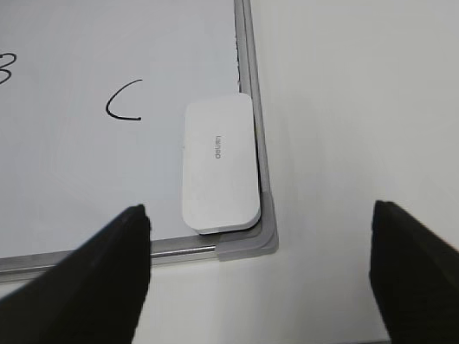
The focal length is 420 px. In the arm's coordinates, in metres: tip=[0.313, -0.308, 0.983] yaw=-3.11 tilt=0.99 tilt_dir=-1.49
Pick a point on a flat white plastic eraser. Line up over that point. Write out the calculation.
Flat white plastic eraser: pixel (219, 165)
Where the gripper would land: (278, 340)
Gap right in the image ~ -0.042 m
Gap up in the image ~ 0.125 m
Image right, in the arm's axes = (cos(yaw), sin(yaw)) = (cos(-3.11), sin(-3.11)) = (-1.000, -0.032)
Image up, in the arm's axes = (-sin(yaw), cos(yaw)) = (0.032, -1.000)
Move = gap right * image right + gap up * image up = -0.042 * (-1.000, -0.032) + 0.125 * (0.032, -1.000) = (0.046, -0.124) m
New position = tip + move = (0.313, -0.308) + (0.046, -0.124) = (0.359, -0.432) m
Length of the move = sqrt(0.046**2 + (-0.124)**2) = 0.132 m
Lined up before moving (within 0.02 m)? 0.132 >= 0.02, so no
